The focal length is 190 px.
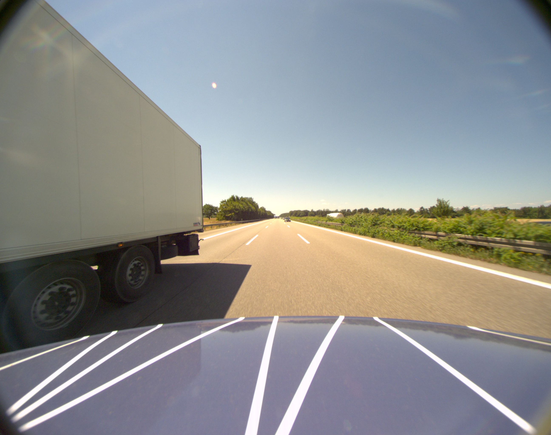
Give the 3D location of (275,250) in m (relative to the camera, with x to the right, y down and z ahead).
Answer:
(-0.05, 1.51, 9.46)

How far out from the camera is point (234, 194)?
62.9m

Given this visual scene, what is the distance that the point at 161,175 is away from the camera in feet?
14.5

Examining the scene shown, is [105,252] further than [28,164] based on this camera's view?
Yes

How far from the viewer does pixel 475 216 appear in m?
7.57

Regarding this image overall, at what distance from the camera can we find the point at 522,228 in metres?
6.35

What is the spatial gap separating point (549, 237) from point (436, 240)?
3451 millimetres

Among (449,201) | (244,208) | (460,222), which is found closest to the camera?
(460,222)

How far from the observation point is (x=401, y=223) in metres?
10.5

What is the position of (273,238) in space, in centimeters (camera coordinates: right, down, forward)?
(-26, 143, 1473)

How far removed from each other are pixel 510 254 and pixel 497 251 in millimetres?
347

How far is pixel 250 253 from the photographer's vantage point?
29.0 feet

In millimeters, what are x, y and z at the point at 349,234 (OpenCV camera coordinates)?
(6072, 1243, 16114)

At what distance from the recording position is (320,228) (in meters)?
24.2

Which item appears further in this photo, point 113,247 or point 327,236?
point 327,236

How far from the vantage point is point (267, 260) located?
7374 mm

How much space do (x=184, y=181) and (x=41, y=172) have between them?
11.2ft

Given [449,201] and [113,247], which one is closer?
[113,247]

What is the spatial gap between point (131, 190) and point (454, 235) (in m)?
10.4

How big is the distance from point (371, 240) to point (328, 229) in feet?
32.4

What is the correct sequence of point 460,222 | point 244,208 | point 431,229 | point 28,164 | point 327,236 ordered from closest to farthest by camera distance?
point 28,164
point 460,222
point 431,229
point 327,236
point 244,208

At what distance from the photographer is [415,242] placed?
909 centimetres

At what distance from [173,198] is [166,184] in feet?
1.42
